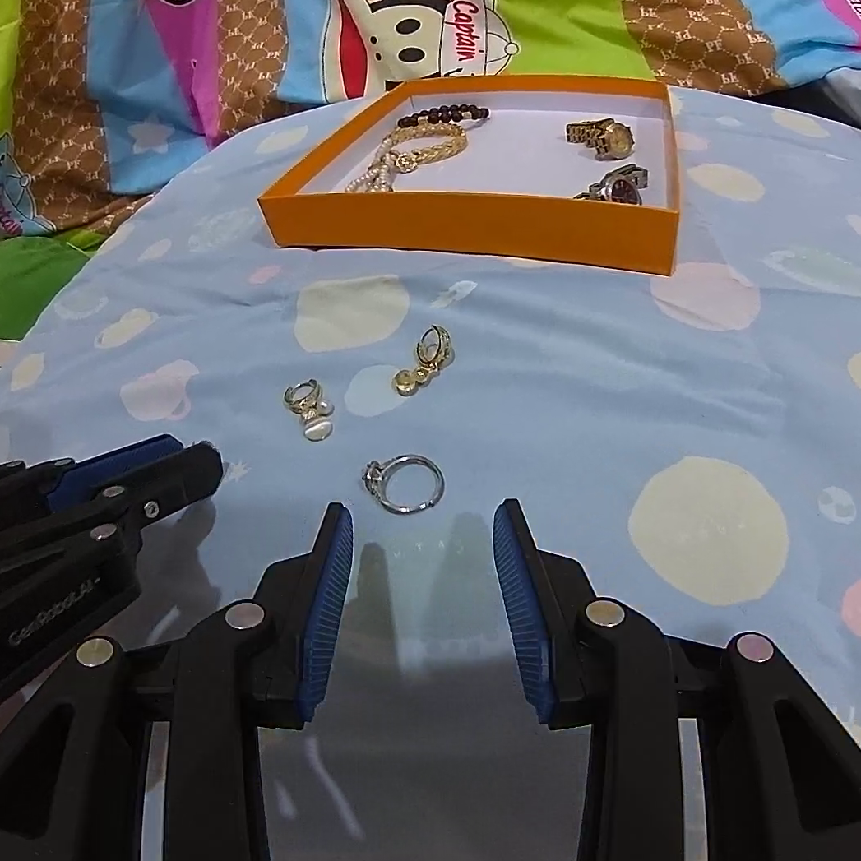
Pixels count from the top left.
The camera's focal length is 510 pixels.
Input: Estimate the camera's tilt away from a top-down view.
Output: around 38 deg
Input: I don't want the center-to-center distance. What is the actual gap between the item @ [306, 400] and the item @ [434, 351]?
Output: around 1.0in
